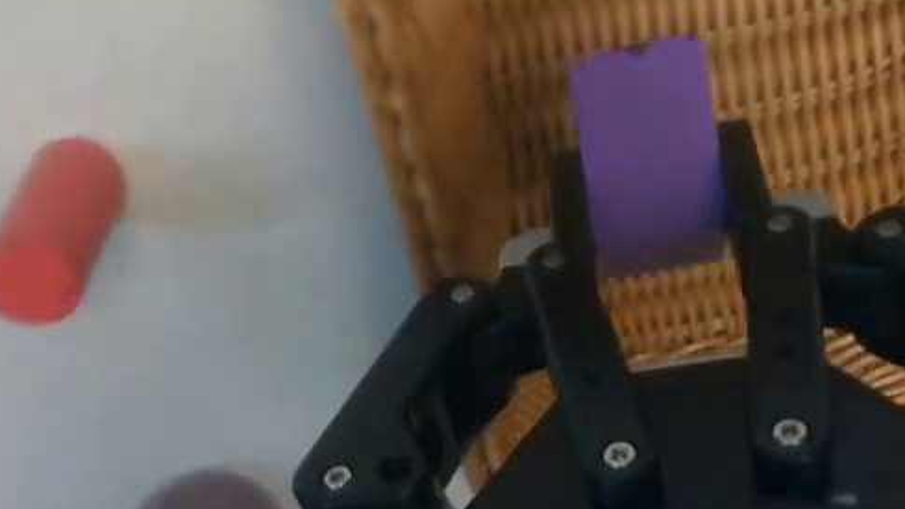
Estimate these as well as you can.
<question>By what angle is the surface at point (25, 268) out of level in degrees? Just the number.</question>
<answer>6</answer>
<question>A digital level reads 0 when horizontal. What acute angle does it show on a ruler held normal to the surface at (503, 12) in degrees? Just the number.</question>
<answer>89</answer>
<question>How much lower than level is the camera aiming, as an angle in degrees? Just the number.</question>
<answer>57</answer>
